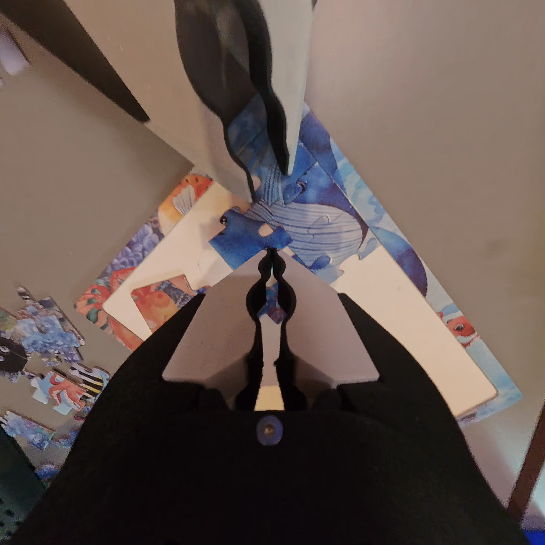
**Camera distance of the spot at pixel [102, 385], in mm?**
206 mm.

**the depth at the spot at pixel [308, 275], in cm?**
10.6 cm.

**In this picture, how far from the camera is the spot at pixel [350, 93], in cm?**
12.6 cm.

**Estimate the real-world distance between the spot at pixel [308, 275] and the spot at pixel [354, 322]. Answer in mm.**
32 mm.

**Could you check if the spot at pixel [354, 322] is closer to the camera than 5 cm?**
No.

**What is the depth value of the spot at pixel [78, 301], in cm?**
17.7 cm.

